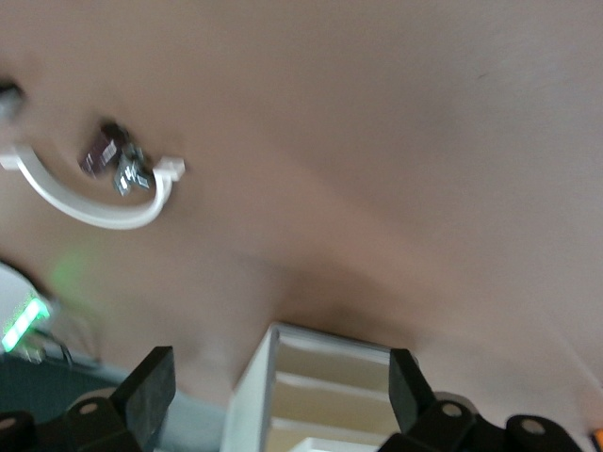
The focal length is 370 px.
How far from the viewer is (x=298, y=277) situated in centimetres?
53.2

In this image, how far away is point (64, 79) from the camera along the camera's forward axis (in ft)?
1.128

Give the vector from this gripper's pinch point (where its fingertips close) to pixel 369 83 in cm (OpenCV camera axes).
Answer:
(6.9, -19.4, 16.3)

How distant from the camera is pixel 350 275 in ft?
1.707

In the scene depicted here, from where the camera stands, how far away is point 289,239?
0.476m

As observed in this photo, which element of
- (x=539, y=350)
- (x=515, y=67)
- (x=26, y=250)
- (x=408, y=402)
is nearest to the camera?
(x=408, y=402)

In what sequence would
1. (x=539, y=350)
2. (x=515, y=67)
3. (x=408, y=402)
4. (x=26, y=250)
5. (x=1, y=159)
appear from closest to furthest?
(x=408, y=402)
(x=515, y=67)
(x=1, y=159)
(x=26, y=250)
(x=539, y=350)

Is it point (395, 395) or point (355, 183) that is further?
point (355, 183)

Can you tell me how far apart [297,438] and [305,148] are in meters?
0.415

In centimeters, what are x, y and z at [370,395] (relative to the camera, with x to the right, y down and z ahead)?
(10.8, 27.0, 59.1)

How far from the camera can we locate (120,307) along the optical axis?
0.620 m

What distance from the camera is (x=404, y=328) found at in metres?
0.607

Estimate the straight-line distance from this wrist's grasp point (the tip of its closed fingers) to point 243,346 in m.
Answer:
0.558

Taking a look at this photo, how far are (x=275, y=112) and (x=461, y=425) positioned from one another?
1.027 feet

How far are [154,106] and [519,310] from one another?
1.862ft

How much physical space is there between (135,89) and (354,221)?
27.4cm

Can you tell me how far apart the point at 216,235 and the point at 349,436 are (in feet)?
1.147

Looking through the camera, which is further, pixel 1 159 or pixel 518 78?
pixel 1 159

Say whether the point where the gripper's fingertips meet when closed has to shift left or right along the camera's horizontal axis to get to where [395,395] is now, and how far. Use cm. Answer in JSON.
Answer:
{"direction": "right", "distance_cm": 4.4}

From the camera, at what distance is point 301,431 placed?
1.692 feet

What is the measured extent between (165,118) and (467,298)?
473 millimetres

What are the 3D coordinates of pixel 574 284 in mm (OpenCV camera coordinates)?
(375, 76, 503)

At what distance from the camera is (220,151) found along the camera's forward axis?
388 mm

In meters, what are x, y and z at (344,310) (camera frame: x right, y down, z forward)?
(0.064, 0.128, 0.583)

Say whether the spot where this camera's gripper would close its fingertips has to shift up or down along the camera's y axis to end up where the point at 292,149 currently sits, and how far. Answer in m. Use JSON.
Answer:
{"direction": "up", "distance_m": 0.147}

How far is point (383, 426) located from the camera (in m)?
0.644

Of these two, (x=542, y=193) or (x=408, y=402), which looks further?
(x=542, y=193)
